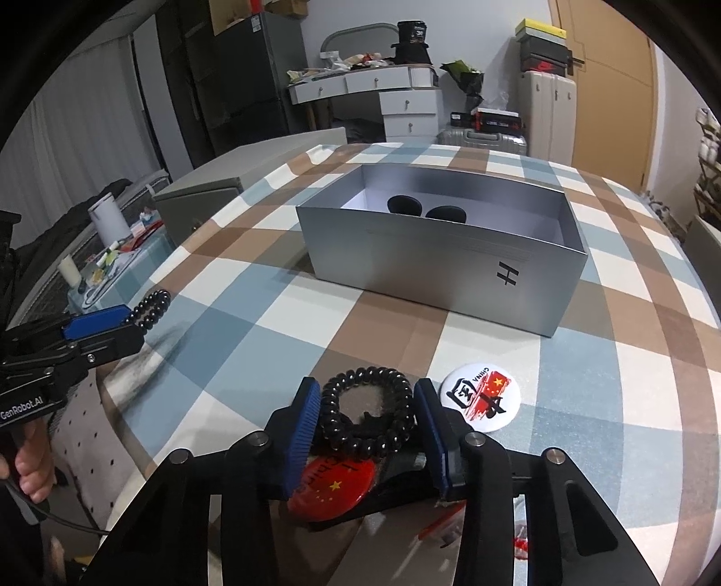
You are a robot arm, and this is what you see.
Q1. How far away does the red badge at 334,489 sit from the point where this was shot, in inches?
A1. 3.6 inches

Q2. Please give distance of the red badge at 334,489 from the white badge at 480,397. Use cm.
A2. 8.1 centimeters

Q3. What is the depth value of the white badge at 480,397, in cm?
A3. 12.6 centimeters

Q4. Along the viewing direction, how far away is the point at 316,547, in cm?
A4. 8.9 centimeters

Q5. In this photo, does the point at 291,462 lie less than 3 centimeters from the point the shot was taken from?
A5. no

